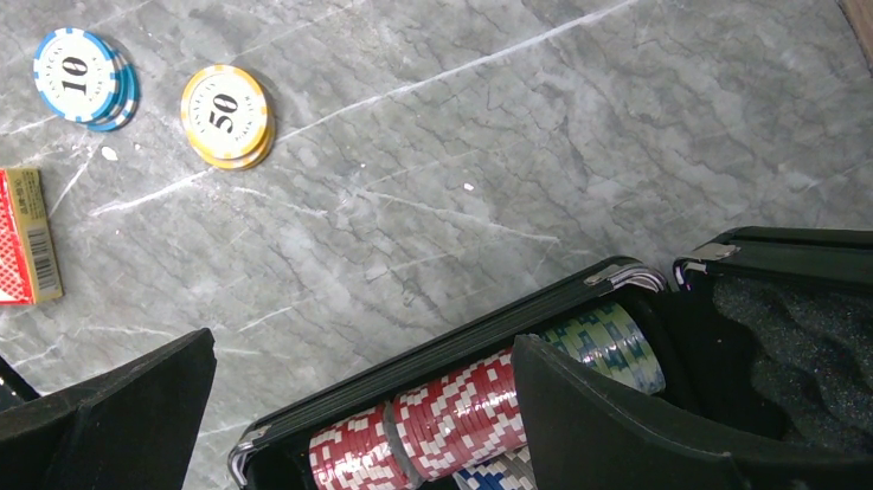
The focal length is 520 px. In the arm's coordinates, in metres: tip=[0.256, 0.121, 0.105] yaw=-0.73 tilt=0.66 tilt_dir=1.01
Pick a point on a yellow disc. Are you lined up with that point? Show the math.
Yellow disc: at (222, 111)
Going straight down, the gripper lands at: (396, 275)
Offset right in the image ≈ -0.076 m
Offset up in the image ≈ 0.074 m
Image right, in the arm's axes = (cos(yaw), sin(yaw)) = (cos(-0.73), sin(-0.73)) = (0.745, -0.667)
Image up, in the arm's axes = (-sin(yaw), cos(yaw)) = (0.667, 0.745)
Move = offset right × image right + offset up × image up = -0.076 × (0.745, -0.667) + 0.074 × (0.667, 0.745) = (-0.007, 0.106) m
New position = tip + move = (0.256, 0.121) + (-0.007, 0.106) = (0.249, 0.227) m
Distance to move = √((-0.007)² + 0.106²) = 0.106 m
Lined up (within 0.02 m)? 0.106 ≥ 0.02, so no
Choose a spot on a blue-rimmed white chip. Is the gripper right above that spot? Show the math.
Blue-rimmed white chip: at (76, 70)
Going straight down, the gripper lands at: (396, 275)
Offset right in the image ≈ -0.143 m
Offset up in the image ≈ 0.094 m
Image right, in the arm's axes = (cos(yaw), sin(yaw)) = (cos(-0.73), sin(-0.73)) = (0.745, -0.667)
Image up, in the arm's axes = (-sin(yaw), cos(yaw)) = (0.667, 0.745)
Move = offset right × image right + offset up × image up = -0.143 × (0.745, -0.667) + 0.094 × (0.667, 0.745) = (-0.044, 0.165) m
New position = tip + move = (0.256, 0.121) + (-0.044, 0.165) = (0.212, 0.286) m
Distance to move = √((-0.044)² + 0.165²) = 0.171 m
Lined up (within 0.02 m)? 0.171 ≥ 0.02, so no
